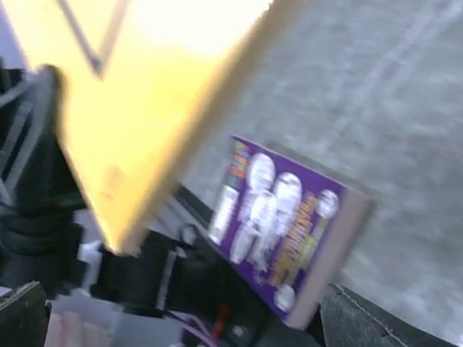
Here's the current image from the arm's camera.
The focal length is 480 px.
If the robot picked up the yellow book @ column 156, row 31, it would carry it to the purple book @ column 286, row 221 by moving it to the right in the frame.
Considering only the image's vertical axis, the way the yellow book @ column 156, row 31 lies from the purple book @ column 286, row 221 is up.
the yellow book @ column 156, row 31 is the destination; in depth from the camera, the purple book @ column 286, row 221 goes closer
